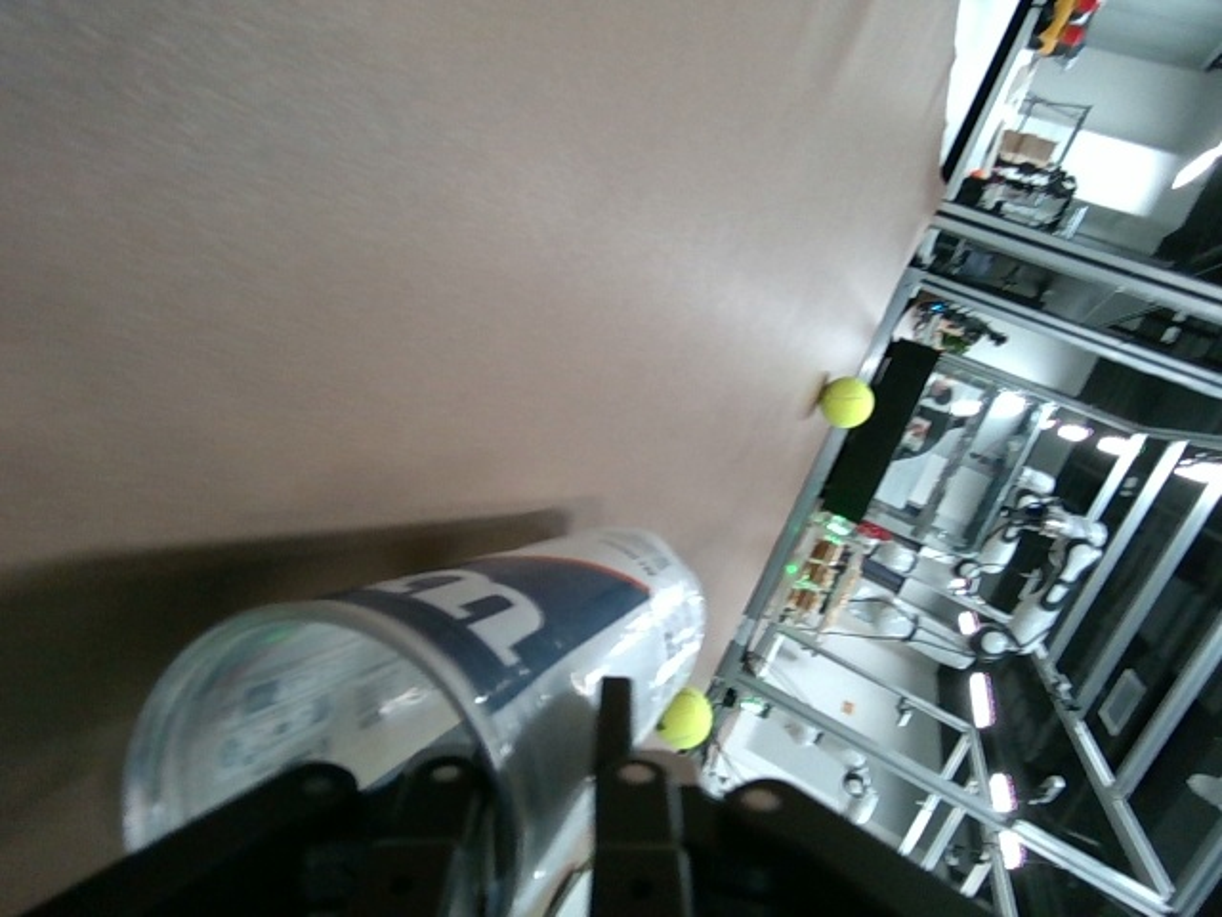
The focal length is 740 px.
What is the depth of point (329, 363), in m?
0.15
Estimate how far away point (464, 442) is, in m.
0.21
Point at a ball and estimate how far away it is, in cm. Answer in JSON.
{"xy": [846, 400], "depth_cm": 97.3}
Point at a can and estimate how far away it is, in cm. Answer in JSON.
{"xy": [485, 654], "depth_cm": 13.0}
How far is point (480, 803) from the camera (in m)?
0.11
